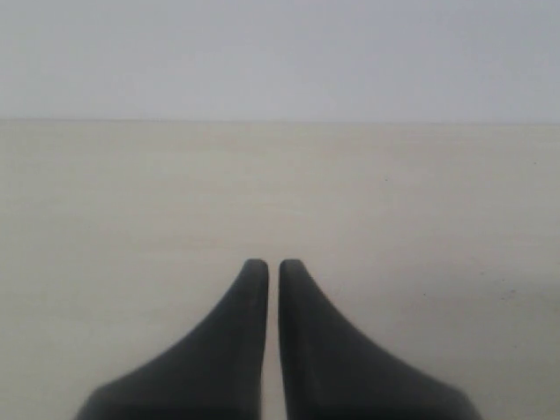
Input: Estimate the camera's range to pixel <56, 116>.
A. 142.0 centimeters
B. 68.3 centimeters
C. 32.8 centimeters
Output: B.
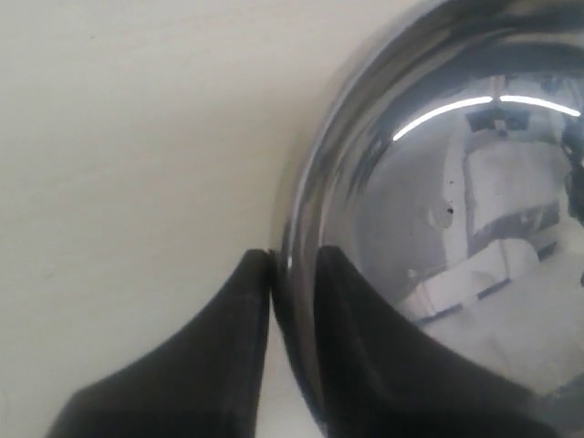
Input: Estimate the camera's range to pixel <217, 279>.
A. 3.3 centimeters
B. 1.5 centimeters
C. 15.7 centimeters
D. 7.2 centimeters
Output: C.
